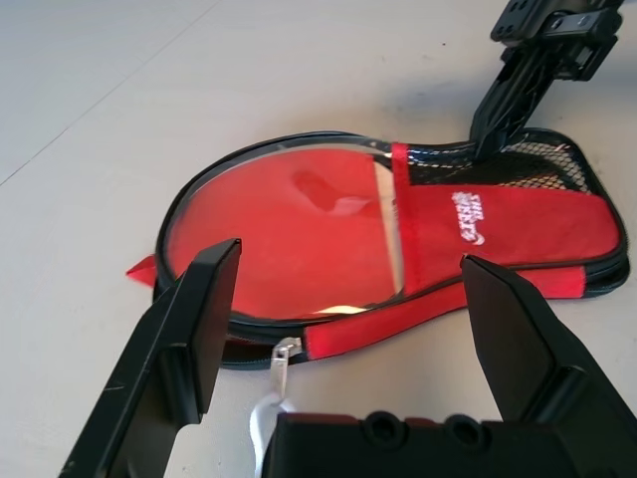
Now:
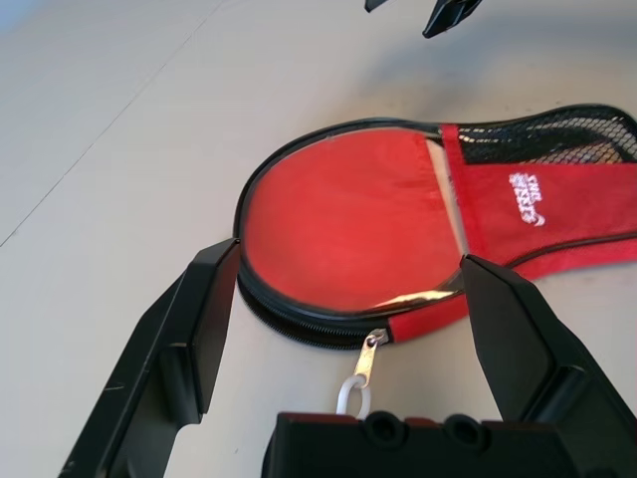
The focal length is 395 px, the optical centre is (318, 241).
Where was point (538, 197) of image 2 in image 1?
[480, 216]
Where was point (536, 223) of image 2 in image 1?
[476, 242]
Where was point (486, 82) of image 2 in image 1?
[444, 106]
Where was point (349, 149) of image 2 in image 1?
[298, 160]
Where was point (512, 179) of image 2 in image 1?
[455, 197]
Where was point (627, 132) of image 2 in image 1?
[571, 161]
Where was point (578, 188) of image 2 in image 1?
[520, 211]
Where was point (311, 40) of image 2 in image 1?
[280, 55]
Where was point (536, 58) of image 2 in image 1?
hidden
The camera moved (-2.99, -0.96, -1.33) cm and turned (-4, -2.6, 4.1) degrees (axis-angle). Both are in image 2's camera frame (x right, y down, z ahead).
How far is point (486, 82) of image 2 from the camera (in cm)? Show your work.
In image 1: (444, 106)
Lens distortion: small
With the camera's turn undone = (444, 106) rotated by (4, 2.6, -4.1) degrees = (456, 62)
Disparity in x = 456 - 486 = -30 px
Pixels from centre = 456 - 318 = 138 px
Depth = (focal length * move right - pixels from centre * move ahead) / disparity = (395 * (-2.99) - 138 * (-1.33)) / (-30) = (-1181.05 - (-183.54)) / (-30) = -997.51 / (-30) = 33.3 cm
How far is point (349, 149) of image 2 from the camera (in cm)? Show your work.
In image 1: (298, 160)
Lens distortion: small
With the camera's turn undone = (298, 160) rotated by (4, 2.6, -4.1) degrees = (309, 132)
Disparity in x = 309 - 349 = -40 px
Pixels from centre = 309 - 318 = -9 px
Depth = (focal length * move right - pixels from centre * move ahead) / disparity = (395 * (-2.99) - (-9) * (-1.33)) / (-40) = (-1181.05 - 11.97) / (-40) = -1193.02 / (-40) = 29.8 cm
